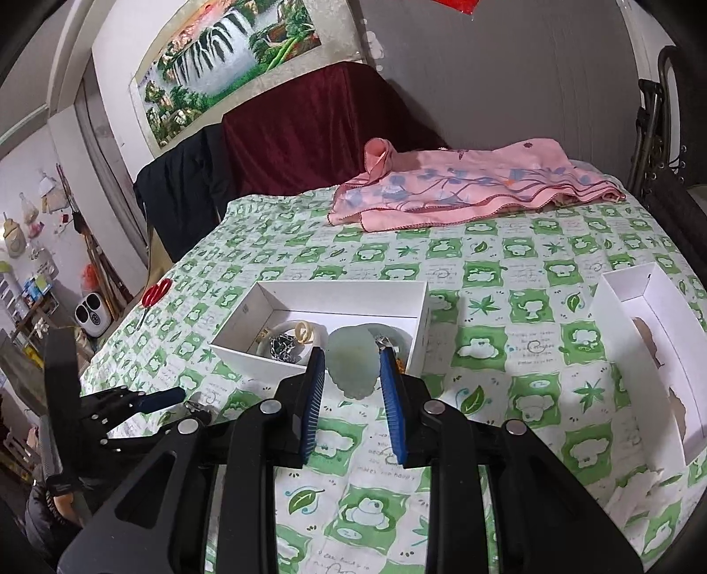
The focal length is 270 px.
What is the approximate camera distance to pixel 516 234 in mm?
293

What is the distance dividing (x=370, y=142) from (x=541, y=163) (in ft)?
1.225

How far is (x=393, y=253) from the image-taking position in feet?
1.100

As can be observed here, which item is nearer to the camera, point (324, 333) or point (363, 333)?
point (363, 333)

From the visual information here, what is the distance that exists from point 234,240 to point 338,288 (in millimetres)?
388

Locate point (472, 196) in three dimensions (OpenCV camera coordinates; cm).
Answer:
(17.8, -13.7, 35.8)

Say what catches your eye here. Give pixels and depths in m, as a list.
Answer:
- pink cloth (469,188): 0.372 m
- white jewelry box (327,292): 0.262 m
- pale green jade pendant (351,364): 0.126 m

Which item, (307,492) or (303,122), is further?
(303,122)

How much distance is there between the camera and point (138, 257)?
2.082 meters

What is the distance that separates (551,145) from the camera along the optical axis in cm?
45.3

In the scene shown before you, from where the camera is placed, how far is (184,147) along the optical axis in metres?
0.764

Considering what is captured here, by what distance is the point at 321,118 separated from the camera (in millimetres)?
505

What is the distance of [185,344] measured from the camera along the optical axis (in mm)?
312

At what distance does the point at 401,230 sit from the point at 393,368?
0.978ft

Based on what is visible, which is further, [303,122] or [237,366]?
[303,122]

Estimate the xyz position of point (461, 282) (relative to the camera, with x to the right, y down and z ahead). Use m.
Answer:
(0.113, -0.007, 0.263)

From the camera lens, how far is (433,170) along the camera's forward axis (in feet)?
1.659

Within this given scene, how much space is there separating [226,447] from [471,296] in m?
0.240
